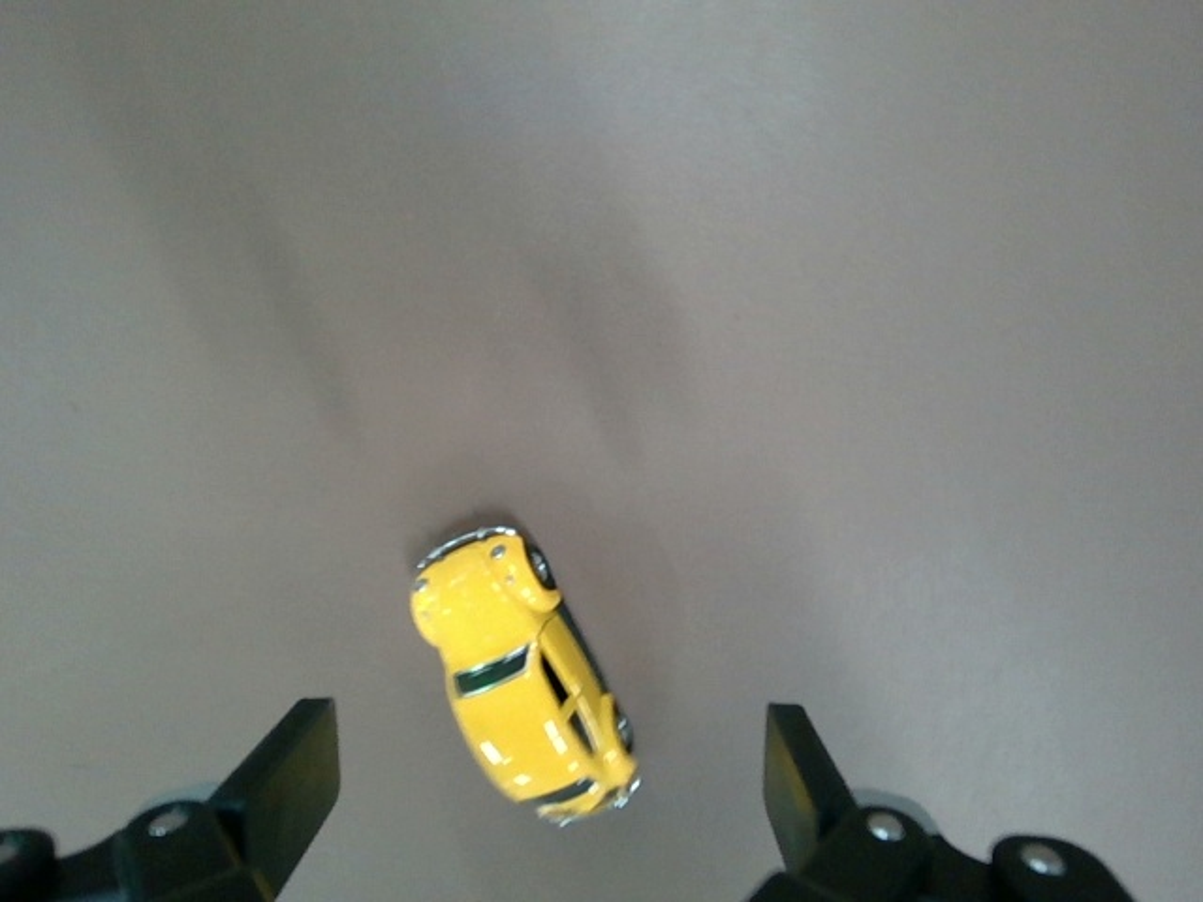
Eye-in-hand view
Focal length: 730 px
The car has a width of 0.05 m.
Lengthwise, the car comes in at around 0.11 m.
